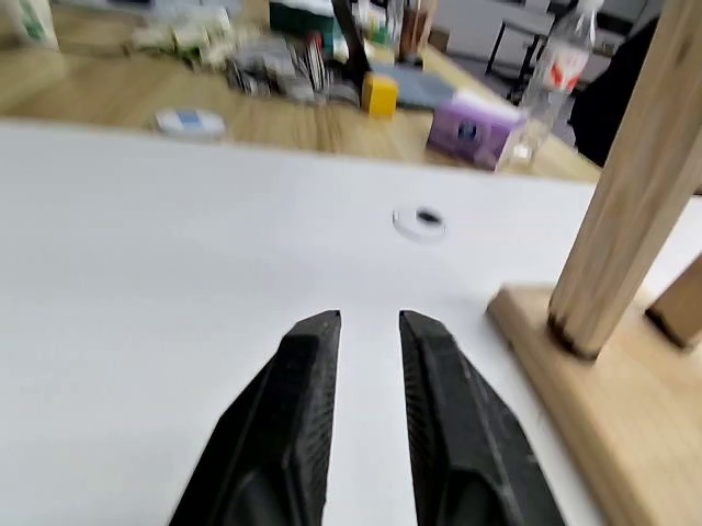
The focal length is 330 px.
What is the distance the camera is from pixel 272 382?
2.55 inches

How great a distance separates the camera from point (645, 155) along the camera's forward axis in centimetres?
16.3

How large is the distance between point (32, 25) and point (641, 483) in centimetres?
90.1

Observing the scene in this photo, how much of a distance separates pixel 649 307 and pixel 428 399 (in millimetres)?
291

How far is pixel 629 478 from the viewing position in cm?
16.4

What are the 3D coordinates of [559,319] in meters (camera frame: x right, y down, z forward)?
(0.133, 0.021, 0.224)

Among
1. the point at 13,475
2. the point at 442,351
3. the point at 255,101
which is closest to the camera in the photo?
the point at 442,351

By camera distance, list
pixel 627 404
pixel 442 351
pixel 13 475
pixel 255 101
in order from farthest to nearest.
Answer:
1. pixel 255 101
2. pixel 627 404
3. pixel 13 475
4. pixel 442 351

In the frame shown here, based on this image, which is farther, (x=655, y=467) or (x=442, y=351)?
(x=655, y=467)

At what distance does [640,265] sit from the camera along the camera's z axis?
0.585 ft

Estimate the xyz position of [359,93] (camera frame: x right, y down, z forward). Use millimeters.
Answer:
(-4, -367, 626)

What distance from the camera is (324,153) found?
1.471 feet

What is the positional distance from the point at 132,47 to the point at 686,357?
2.904 feet

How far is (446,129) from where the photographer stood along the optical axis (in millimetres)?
502

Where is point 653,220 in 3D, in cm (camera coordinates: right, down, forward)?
(14.5, -3.4, 16.5)

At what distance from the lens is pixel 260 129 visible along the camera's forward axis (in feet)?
1.506

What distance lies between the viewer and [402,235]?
0.319 m

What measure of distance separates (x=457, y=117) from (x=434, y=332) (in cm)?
50.3

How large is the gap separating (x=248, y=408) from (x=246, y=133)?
0.467 metres

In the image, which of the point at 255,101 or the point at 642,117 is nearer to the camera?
the point at 642,117

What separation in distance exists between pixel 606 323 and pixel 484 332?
74mm

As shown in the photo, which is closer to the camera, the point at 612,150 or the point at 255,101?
the point at 612,150

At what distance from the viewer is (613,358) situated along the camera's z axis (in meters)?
0.218
